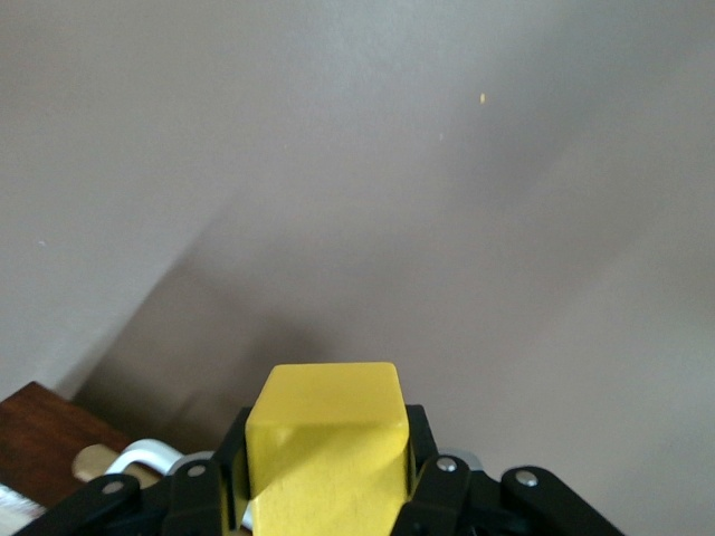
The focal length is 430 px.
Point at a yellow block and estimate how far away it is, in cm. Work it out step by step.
Position in the image: (326, 427)
Opposite edges: (247, 449), (407, 449)
Apparent size = 407 - 247 = 160 px
Actual size ~ 4.9 cm
Depth = focal length * actual size / apparent size = 430 * 4.9 / 160 = 13.2 cm
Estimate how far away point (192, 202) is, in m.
0.37
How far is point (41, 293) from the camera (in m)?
0.39
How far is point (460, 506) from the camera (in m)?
0.10
